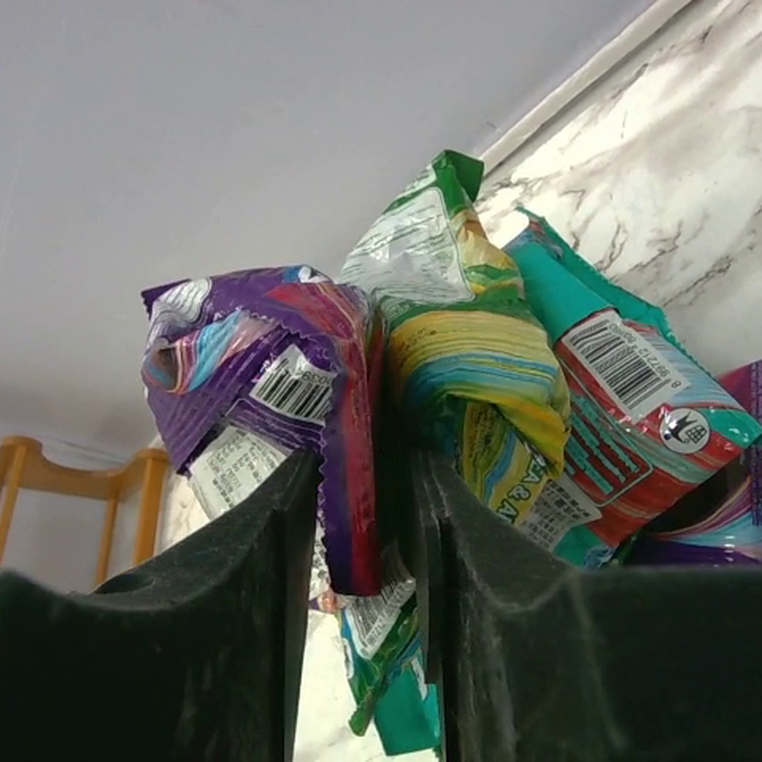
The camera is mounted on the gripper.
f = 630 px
To slide the purple packet at <240, 342> toward the centre of the photo, which side of it should I push, right or left? Left.
To give the purple packet at <240, 342> more sideways clearance from the green packet at <473, 350>, which way should the purple packet at <240, 342> be slid in the image, right or left? Left.
